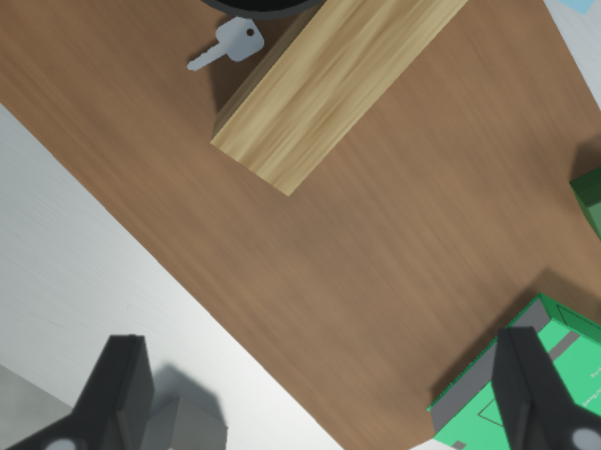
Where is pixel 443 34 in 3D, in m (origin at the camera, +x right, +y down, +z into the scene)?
(0.074, -0.098, 0.361)

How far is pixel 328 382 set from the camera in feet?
1.611

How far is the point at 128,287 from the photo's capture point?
1.468 ft

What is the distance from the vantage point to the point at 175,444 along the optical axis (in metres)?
0.465

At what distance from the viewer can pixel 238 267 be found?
439 mm

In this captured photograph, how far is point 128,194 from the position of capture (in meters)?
0.411

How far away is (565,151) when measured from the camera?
0.398 m

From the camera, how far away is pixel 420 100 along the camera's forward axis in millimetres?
381

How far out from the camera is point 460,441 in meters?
0.485

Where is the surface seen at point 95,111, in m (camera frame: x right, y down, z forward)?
(-0.110, -0.061, 0.383)

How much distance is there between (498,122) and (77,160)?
235mm

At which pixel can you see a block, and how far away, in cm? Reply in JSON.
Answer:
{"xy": [337, 60], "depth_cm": 33.3}

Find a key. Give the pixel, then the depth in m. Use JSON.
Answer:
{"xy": [231, 42], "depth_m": 0.359}
